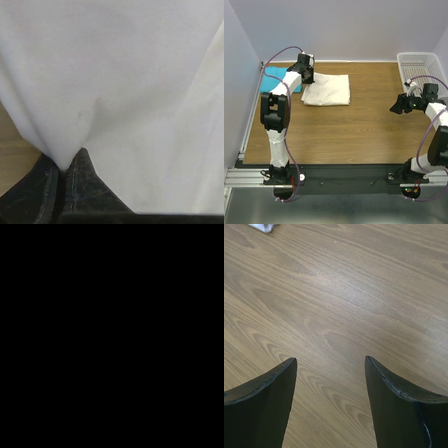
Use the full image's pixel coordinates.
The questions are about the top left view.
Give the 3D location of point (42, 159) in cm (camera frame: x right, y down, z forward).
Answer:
(-2.6, 1.8, 12.1)

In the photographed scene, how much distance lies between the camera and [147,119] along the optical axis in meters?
0.207

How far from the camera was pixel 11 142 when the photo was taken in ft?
0.720

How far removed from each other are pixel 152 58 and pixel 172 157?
6.7 centimetres

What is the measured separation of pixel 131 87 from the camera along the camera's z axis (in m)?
0.190

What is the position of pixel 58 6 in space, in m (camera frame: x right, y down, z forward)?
(-0.029, -0.056, 0.173)

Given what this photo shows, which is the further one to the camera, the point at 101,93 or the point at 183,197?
the point at 183,197

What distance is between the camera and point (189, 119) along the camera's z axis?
21.6 centimetres

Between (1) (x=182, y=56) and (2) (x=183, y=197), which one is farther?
(2) (x=183, y=197)

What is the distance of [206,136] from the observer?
0.724ft

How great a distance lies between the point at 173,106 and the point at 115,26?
0.063 meters

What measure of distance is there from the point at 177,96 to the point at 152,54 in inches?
1.28

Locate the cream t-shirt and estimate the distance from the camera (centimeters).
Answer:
[170,70], 19.9 centimeters

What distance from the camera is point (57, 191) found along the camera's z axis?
0.093 metres

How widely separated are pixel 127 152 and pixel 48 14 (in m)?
0.096

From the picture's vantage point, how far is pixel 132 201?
21.2cm

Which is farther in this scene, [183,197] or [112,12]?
[183,197]

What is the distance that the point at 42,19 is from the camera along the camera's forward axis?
167 mm
